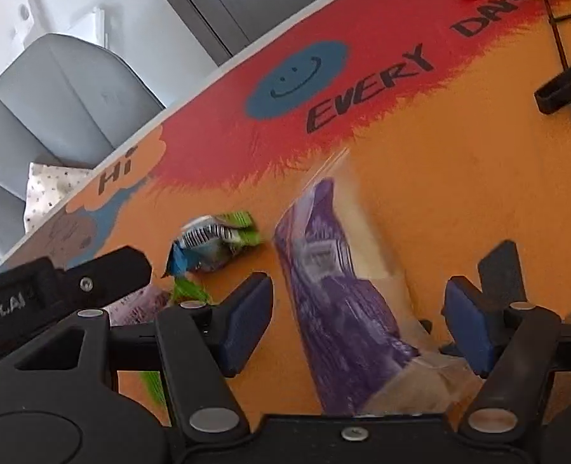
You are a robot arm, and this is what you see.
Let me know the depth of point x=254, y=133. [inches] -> Roughly 13.4 inches.
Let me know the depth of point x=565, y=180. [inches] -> Roughly 6.7 inches.
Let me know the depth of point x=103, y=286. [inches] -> Roughly 6.1 inches.
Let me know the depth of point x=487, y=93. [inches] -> Roughly 8.9 inches.
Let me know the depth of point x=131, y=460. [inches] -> Roughly 2.1 inches.
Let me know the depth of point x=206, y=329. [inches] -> Roughly 3.9 inches.
